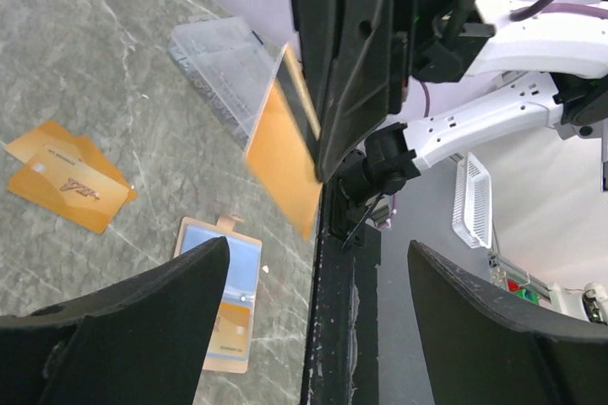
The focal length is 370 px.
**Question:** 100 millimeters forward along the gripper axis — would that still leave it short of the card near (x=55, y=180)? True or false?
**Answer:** True

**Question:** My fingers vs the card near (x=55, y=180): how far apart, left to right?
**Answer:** Left: 264 millimeters

